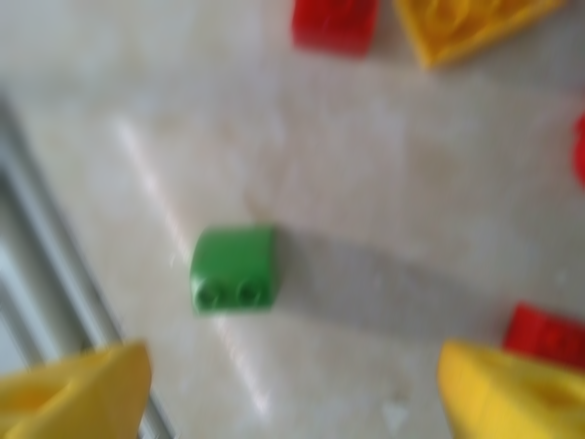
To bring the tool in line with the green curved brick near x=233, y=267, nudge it left.
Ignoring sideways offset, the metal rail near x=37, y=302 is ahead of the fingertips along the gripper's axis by 7.3 cm.
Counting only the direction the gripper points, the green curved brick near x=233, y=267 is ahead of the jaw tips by 4.8 cm.
